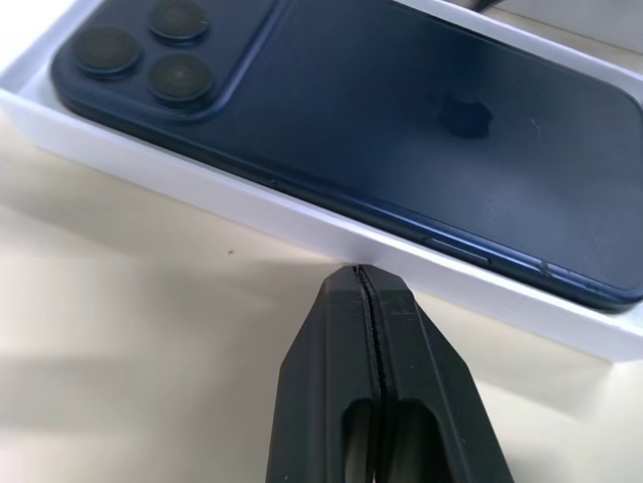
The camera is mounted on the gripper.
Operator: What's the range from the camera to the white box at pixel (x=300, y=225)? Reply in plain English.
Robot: 9.1 centimeters.
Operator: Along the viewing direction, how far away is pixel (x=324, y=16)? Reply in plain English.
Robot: About 10.7 centimeters.
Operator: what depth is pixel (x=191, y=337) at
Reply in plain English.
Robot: Roughly 9.2 centimeters.
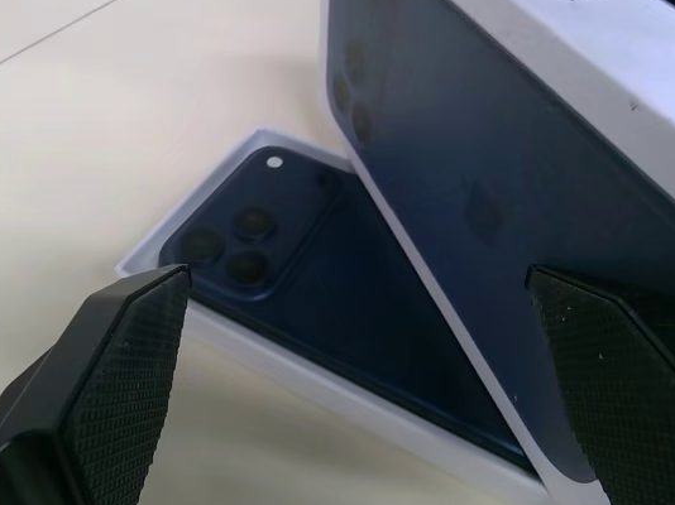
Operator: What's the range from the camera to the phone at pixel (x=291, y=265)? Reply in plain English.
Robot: 15.8 centimeters.
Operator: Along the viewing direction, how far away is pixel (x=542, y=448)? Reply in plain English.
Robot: About 12.0 centimeters.
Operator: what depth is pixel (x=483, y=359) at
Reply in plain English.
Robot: Roughly 13.6 centimeters.
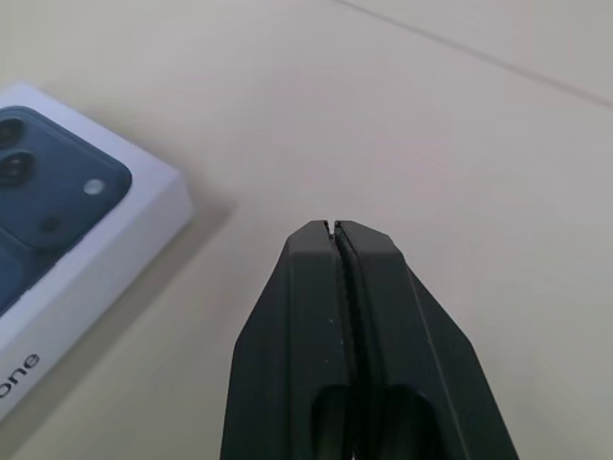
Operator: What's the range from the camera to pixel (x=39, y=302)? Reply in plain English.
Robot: 13.0 centimeters.
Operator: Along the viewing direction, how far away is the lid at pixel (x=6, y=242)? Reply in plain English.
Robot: About 13.9 centimeters.
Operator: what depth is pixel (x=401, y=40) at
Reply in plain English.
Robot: Roughly 22.4 centimeters.
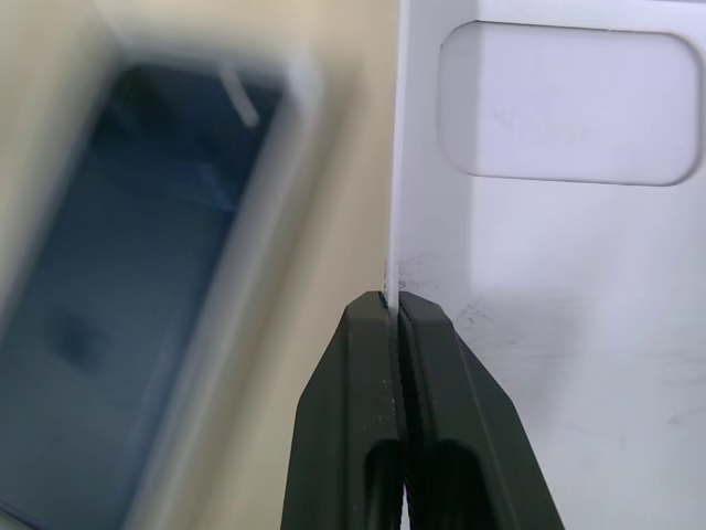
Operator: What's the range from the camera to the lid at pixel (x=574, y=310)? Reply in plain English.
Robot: 10.3 centimeters.
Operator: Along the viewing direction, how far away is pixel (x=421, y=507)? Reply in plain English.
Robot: About 6.2 centimeters.
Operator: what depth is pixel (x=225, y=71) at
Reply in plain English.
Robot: Roughly 14.0 centimeters.
